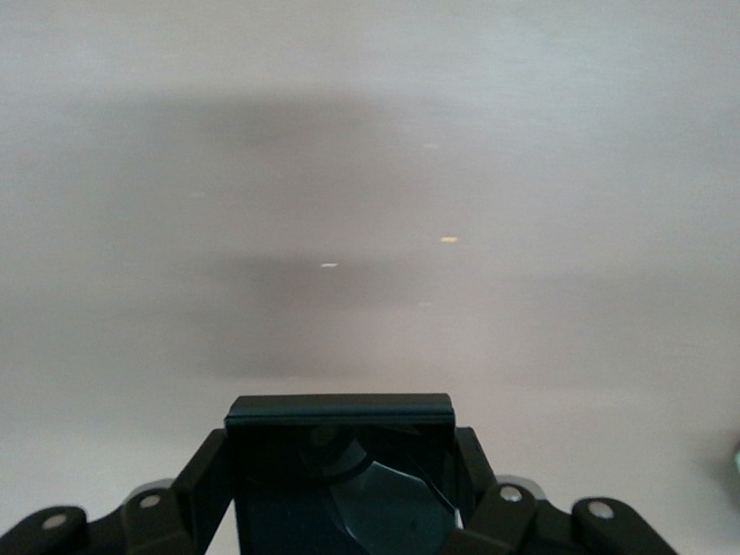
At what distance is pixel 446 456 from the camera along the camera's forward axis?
14.0 centimetres

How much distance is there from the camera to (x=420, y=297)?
12.32 inches

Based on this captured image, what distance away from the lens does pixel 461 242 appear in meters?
0.297

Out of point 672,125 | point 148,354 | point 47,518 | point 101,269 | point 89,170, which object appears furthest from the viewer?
point 148,354

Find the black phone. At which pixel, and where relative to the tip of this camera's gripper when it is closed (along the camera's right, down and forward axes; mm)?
[348, 474], offset (3, 2, -23)

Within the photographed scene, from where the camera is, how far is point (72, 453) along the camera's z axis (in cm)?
38.2

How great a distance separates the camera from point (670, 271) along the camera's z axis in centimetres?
29.8

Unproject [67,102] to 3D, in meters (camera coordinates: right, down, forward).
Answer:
(-0.189, -0.110, 0.274)

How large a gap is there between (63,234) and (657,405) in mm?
450

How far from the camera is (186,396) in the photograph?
35.4cm

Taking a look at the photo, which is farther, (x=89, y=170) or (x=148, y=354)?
(x=148, y=354)

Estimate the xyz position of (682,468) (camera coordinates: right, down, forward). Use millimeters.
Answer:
(250, 153, 358)

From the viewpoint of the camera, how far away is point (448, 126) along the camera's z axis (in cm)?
27.0

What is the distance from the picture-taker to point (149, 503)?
10.7 centimetres

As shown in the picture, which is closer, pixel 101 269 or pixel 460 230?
pixel 460 230

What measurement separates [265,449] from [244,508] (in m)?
0.023

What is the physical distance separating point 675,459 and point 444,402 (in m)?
0.324

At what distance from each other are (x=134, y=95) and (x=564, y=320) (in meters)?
0.318
